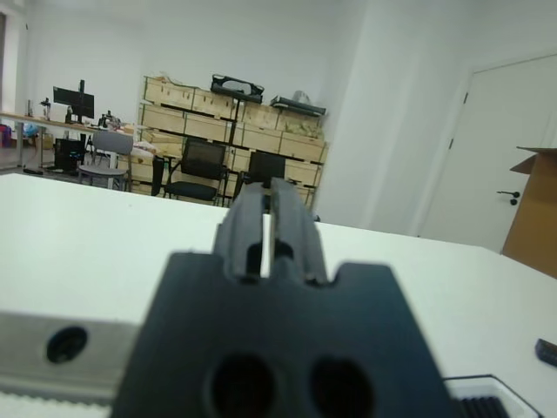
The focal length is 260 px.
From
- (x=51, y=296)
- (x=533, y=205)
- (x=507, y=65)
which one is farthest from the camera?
(x=507, y=65)

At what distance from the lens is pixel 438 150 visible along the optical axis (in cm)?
265.2

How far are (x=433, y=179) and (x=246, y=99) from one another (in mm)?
2108

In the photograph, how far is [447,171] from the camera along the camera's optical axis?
8.225ft

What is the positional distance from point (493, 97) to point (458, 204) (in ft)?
3.164

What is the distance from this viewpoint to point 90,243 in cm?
37.3

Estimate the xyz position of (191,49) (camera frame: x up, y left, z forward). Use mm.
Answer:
(1896, 876, 3001)

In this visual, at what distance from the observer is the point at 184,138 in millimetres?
2557

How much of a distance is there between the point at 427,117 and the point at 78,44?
408.1 cm

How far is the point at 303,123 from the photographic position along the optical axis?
2796mm

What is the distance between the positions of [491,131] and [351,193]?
4.164 feet

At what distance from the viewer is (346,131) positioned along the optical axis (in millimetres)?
2623

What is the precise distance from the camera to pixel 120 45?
3.053 meters

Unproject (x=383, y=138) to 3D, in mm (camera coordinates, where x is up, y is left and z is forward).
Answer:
(742, -1214, 2647)

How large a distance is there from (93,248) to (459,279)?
0.654 meters

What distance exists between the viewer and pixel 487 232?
204.2 centimetres

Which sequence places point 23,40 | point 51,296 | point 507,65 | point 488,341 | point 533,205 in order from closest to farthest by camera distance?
point 51,296 → point 488,341 → point 533,205 → point 507,65 → point 23,40

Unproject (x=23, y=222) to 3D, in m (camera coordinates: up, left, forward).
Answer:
(-0.018, 0.380, 0.395)

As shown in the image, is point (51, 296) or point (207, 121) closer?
point (51, 296)

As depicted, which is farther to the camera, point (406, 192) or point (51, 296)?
point (406, 192)

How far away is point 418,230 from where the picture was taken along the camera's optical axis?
9.062 feet

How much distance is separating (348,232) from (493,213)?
205.1 cm
